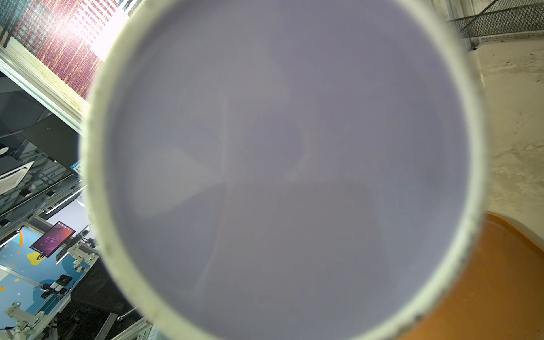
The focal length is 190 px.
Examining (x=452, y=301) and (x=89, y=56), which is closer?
(x=452, y=301)

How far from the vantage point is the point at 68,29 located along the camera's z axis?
1.644 ft

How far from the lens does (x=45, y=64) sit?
533mm

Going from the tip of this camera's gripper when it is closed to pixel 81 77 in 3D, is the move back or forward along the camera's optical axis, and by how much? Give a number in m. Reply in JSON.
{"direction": "forward", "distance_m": 0.456}

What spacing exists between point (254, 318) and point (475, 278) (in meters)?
0.31

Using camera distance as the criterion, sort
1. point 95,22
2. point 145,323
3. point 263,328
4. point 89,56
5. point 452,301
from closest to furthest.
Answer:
point 263,328
point 452,301
point 95,22
point 89,56
point 145,323

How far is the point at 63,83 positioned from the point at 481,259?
0.98m

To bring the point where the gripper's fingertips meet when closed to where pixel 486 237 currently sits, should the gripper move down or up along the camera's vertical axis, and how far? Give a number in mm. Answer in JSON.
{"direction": "down", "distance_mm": 34}

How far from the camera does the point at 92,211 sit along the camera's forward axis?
7.1 cm

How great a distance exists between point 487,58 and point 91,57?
1011 mm

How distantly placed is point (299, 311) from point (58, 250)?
11.821 ft

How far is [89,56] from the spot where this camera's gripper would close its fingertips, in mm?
744

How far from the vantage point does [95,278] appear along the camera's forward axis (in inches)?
54.50

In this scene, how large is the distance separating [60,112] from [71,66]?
0.13m

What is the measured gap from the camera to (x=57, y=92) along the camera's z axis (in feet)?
1.84

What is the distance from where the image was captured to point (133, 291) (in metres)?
0.07

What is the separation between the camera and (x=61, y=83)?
55.6cm

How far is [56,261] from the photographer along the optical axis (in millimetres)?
2352

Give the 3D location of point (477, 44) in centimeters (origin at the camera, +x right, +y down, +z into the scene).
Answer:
(56.3, -31.0, 51.4)

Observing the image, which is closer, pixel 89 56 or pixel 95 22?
pixel 95 22

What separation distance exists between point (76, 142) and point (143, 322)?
0.63 metres

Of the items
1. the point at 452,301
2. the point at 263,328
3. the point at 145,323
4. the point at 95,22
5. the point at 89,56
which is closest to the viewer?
the point at 263,328

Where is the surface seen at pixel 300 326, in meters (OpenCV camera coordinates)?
(0.011, 0.054, 0.070)

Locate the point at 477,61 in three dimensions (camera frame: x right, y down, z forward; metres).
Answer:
(0.504, -0.239, 0.460)

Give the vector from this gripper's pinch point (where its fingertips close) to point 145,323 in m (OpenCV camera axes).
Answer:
(-0.415, 0.443, 0.548)

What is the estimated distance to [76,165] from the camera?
694 millimetres
